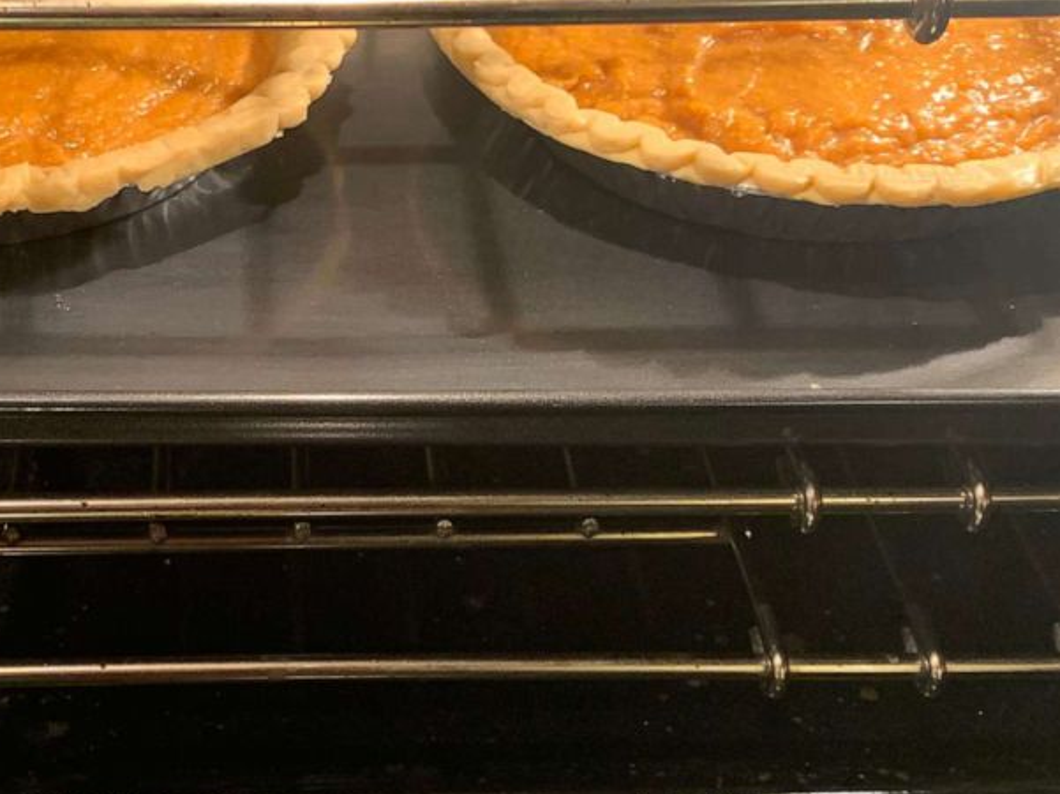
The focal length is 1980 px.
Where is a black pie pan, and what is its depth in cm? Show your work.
Location: (775, 209)
Edge pixels: (542, 138), (1036, 198)
Apparent size = sqrt((1036 - 542)**2 + (198 - 138)**2) = 498 px
True size ~ 17.1 cm
Distance = focal length * true size / apparent size = 1980 * 17.1 / 498 = 68.0 cm
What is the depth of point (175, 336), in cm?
64.3
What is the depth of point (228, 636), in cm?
77.7
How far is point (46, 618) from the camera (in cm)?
77.3
